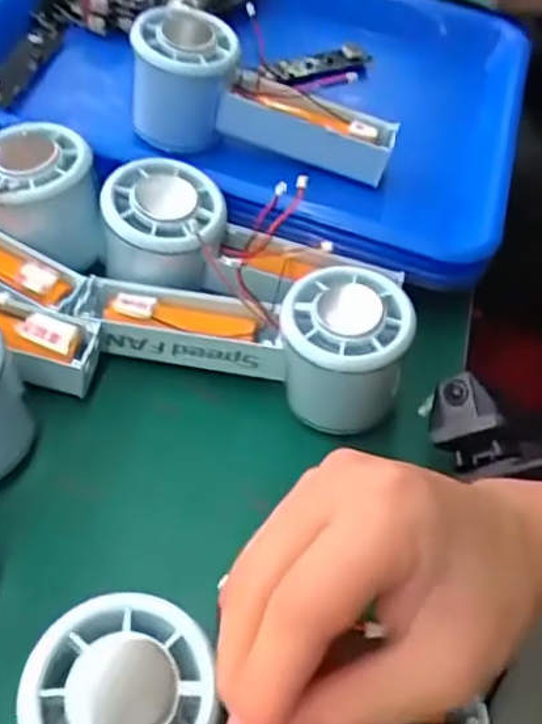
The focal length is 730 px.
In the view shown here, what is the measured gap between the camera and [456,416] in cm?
29.8

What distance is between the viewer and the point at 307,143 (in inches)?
15.63

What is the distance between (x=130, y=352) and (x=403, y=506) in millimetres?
181

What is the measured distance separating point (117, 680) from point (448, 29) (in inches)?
17.81

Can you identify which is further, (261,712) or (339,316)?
(339,316)

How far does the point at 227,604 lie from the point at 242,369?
0.450 feet

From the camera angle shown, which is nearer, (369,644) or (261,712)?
(261,712)

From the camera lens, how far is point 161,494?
0.325 meters

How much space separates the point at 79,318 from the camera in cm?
33.0

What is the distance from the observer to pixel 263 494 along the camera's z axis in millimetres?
331

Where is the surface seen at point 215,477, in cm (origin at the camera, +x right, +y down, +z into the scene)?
(-2.5, 5.2, 33.2)

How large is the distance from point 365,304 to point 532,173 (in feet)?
1.085

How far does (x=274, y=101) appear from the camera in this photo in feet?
1.279

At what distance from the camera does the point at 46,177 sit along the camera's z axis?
1.098 ft

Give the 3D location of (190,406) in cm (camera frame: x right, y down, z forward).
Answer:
(-3.8, 2.1, 34.4)

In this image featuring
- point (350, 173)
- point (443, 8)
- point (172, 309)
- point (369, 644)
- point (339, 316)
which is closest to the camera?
point (369, 644)

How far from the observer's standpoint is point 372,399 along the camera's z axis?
12.93 inches

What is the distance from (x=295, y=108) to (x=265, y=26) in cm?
15.2

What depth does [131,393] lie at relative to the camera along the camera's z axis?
34.4 cm

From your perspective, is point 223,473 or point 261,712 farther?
point 223,473

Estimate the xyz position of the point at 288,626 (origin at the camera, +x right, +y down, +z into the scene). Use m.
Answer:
(0.005, 0.069, 0.193)

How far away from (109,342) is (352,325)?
0.117 meters

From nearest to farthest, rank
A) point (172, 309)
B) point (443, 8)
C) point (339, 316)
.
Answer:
point (339, 316)
point (172, 309)
point (443, 8)
